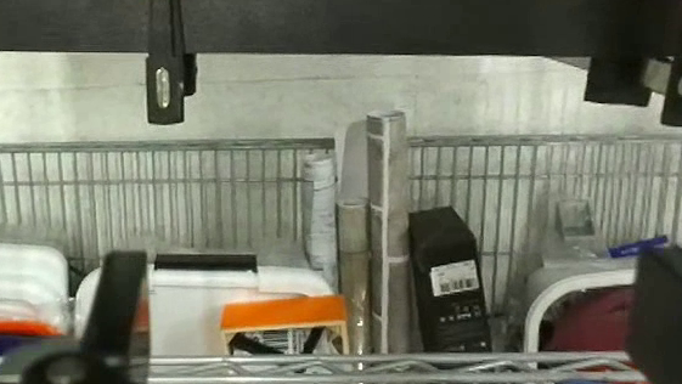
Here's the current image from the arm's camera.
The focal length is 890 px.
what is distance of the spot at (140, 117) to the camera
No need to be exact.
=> 1.25 metres
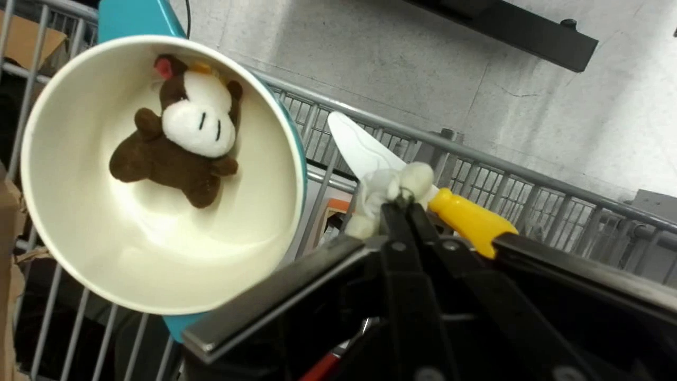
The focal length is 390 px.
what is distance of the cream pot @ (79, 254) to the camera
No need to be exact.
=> 0.19 metres
